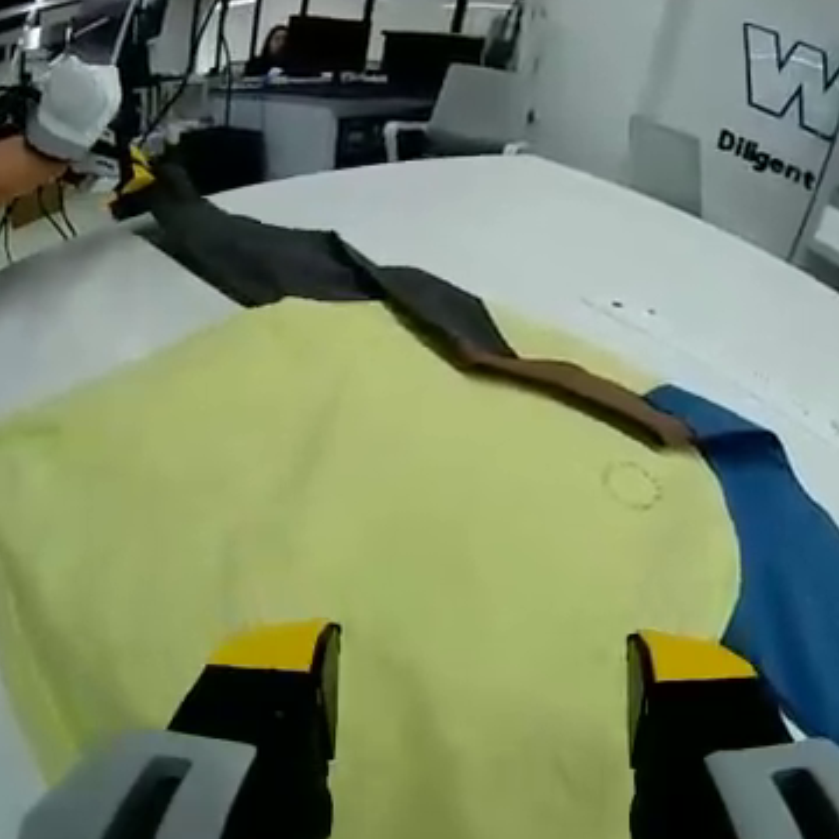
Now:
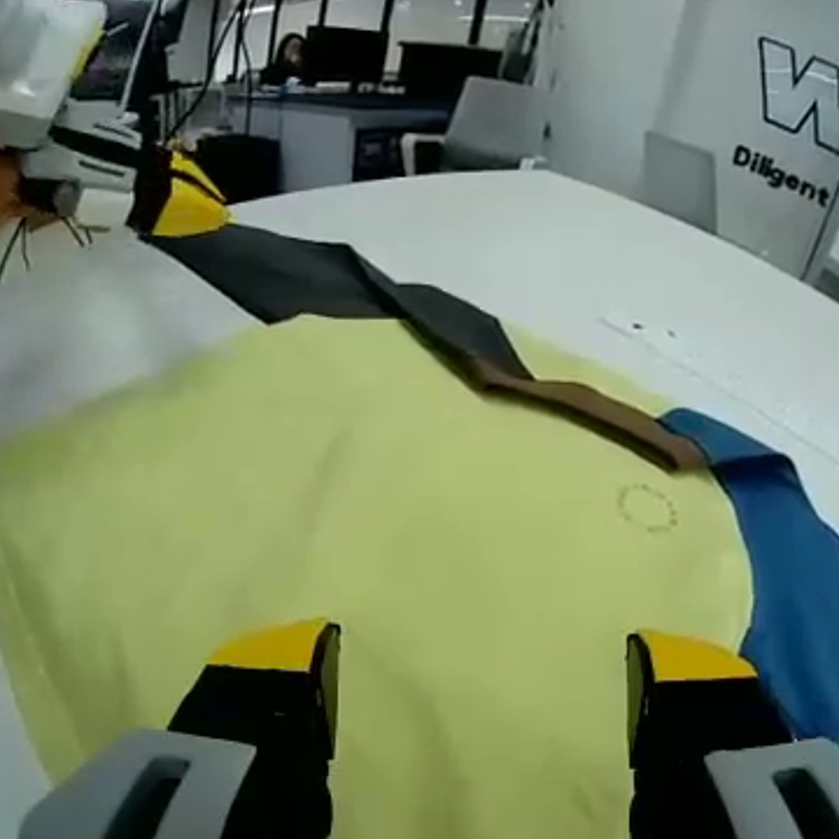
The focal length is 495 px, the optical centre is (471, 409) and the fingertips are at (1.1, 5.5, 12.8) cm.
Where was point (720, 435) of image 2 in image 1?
[706, 412]
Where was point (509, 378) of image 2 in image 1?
[493, 357]
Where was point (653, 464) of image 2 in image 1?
[639, 442]
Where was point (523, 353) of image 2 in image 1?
[507, 332]
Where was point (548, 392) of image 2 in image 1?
[533, 371]
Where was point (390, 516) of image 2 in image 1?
[375, 497]
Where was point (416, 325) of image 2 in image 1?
[399, 307]
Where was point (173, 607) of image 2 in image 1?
[161, 592]
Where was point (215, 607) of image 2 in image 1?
[203, 592]
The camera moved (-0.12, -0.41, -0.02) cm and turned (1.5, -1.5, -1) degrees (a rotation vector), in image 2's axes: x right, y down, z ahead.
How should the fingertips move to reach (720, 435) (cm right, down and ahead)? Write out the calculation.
Same point in image 1: (706, 412)
Lens distortion: too large to triangulate
Depth by eye ≈ 27.4 cm
Right of the camera ≈ 15.2 cm
Down from the camera ≈ 1.6 cm
From the fingertips = (right, down, depth) - fingertips = (15.2, 1.6, 27.4) - (1.1, 5.5, 12.8) = (14.1, -3.9, 14.6) cm
Would the fingertips close on that exact spot? no
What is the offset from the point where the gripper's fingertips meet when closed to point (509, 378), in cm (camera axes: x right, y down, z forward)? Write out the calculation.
Same point in image 1: (493, 357)
Lens distortion: small
Without the rotation = (493, 357) rotated by (-1.5, 1.5, 1) degrees = (507, 371)
Shift in y = 371 - 378 = -7 px, too small to triangulate
Depth by eye ≈ 29.4 cm
Right of the camera = (x - centre x) * depth / focal length = (509 - 471) * 29.4 / 495 = 2.3 cm
Down from the camera = (y - centre y) * depth / focal length = (378 - 409) * 29.4 / 495 = -1.8 cm
From the fingertips = (right, down, depth) - fingertips = (2.3, -1.8, 29.4) - (1.1, 5.5, 12.8) = (1.2, -7.3, 16.6) cm
Would the fingertips close on that exact spot? no
